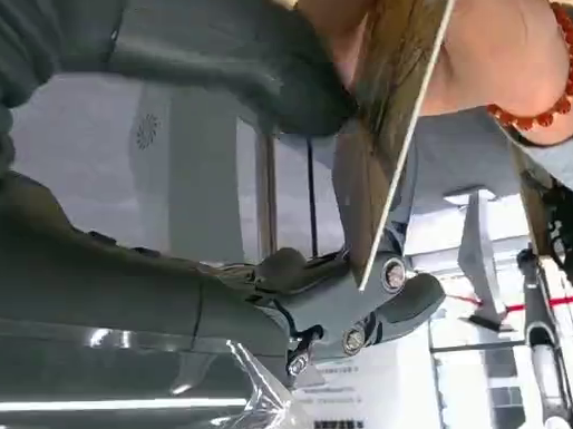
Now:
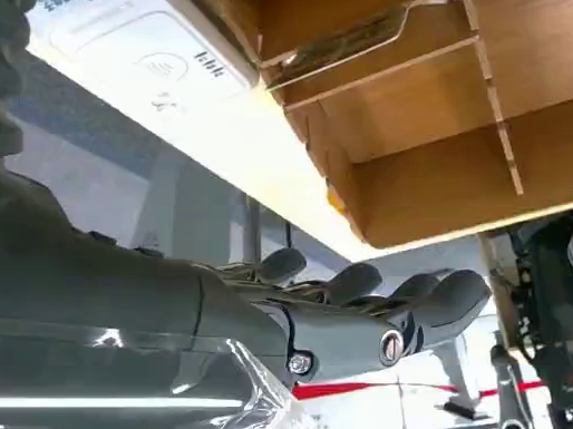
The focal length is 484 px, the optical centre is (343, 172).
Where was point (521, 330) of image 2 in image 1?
[551, 234]
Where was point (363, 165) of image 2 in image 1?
out of view
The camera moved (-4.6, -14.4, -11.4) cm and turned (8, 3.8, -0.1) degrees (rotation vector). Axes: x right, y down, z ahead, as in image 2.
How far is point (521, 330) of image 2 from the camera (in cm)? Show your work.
Match in image 1: (551, 234)
Lens distortion: small
Without the rotation = (551, 234) rotated by (-8, -3.8, 0.1) degrees = (519, 302)
Disparity in y = 302 − 330 = -28 px
Pixels from centre = 302 − 172 = 130 px
Depth = (focal length × move down − pixels from centre × move ahead) / disparity = (484 × (-14.4) − 130 × (-11.4)) / (-28) = (-6969.6 − (-1482)) / (-28) = -5487.6 / (-28) = 196.0 cm
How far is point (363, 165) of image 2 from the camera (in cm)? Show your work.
Match in image 1: out of view, so can't triangulate
Estimated depth ≈ 32.3 cm
